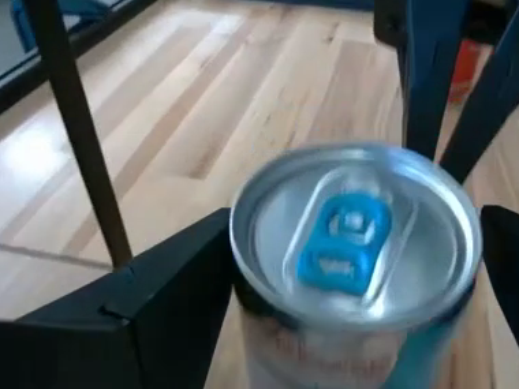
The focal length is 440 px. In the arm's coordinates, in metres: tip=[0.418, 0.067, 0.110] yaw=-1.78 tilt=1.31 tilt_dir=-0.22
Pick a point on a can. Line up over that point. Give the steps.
Can: at (354, 231)
Going straight down, the gripper lands at: (363, 228)
Offset right in the image ≈ -0.004 m
Offset up in the image ≈ -0.011 m
Image right, in the arm's axes = (cos(yaw), sin(yaw)) = (cos(-1.78), sin(-1.78)) = (-0.208, -0.978)
Image up, in the arm's axes = (-sin(yaw), cos(yaw)) = (0.978, -0.208)
Move = offset right * image right + offset up * image up = -0.004 * (-0.208, -0.978) + (-0.011) * (0.978, -0.208) = (-0.010, 0.006) m
Target = tip + move = (0.418, 0.067) + (-0.010, 0.006) = (0.408, 0.073) m
Distance to move = sqrt((-0.010)^2 + 0.006^2) = 0.012 m
Lined up before the move (within 0.02 m)? 0.012 < 0.02, so yes
